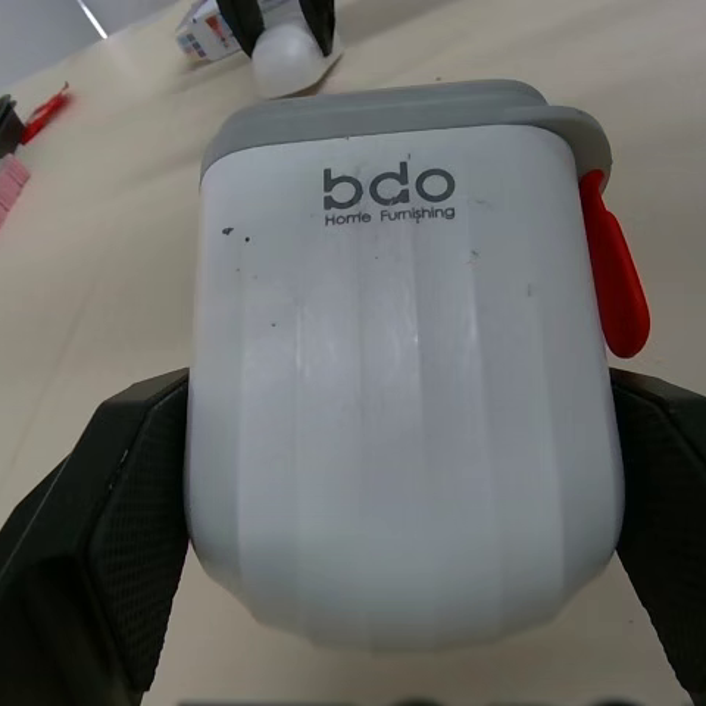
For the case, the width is 6 centimeters.
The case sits 8 centimeters from the camera.
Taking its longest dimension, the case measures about 8 centimeters.
